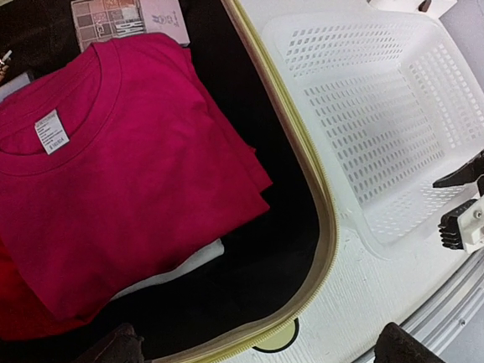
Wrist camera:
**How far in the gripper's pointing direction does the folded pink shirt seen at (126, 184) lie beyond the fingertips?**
5.6 in

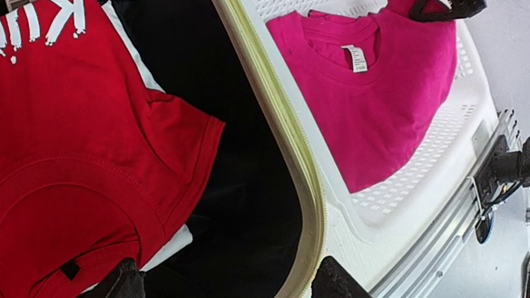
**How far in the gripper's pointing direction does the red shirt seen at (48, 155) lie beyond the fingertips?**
4.3 in

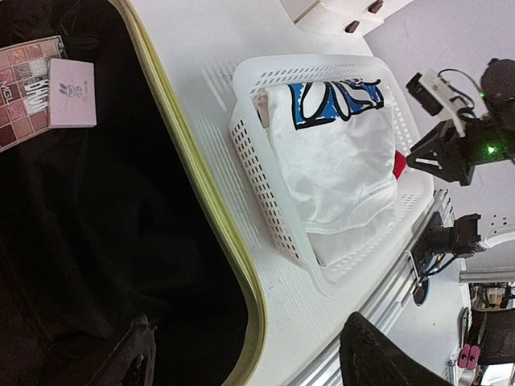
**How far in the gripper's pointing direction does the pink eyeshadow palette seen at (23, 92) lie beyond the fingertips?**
5.9 in

